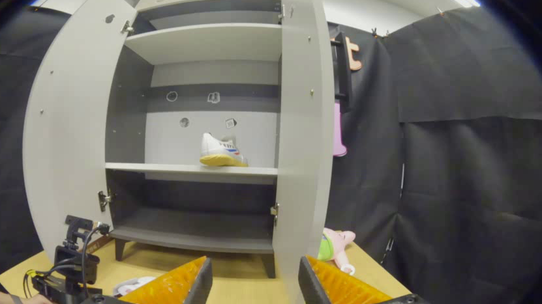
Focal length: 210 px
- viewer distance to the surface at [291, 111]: 36.1 cm.
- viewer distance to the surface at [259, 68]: 72.8 cm.
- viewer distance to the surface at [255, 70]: 72.7 cm.
